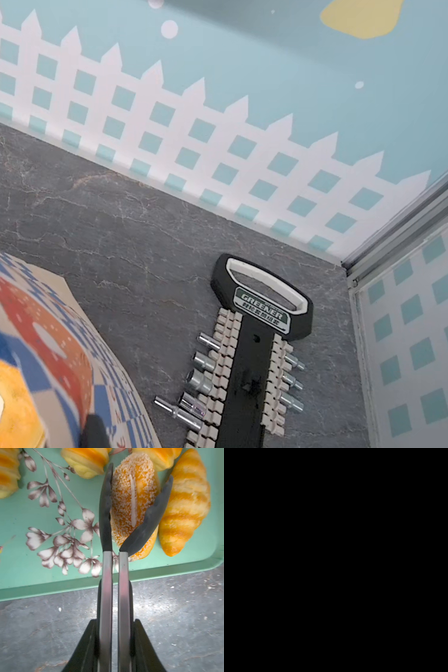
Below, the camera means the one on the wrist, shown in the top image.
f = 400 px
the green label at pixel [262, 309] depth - 54.6 centimetres
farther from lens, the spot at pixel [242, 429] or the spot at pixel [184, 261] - the spot at pixel [184, 261]
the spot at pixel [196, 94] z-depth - 55.5 centimetres
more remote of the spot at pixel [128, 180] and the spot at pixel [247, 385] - the spot at pixel [128, 180]
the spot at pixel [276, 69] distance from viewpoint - 53.6 centimetres
